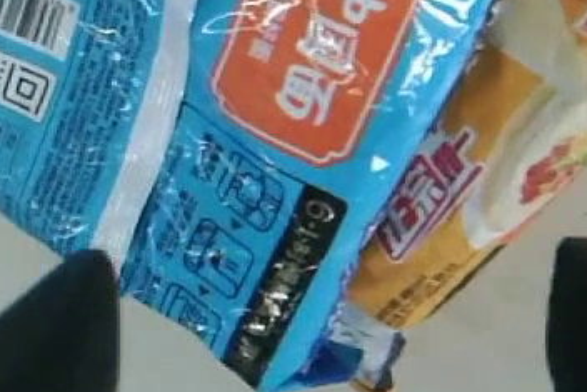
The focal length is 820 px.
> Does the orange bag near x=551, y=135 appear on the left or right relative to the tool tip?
right
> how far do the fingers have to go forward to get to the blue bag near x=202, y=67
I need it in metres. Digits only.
0.081
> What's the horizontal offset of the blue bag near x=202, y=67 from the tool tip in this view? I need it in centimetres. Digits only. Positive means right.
-2.9
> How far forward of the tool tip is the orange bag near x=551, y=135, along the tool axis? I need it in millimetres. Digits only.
72
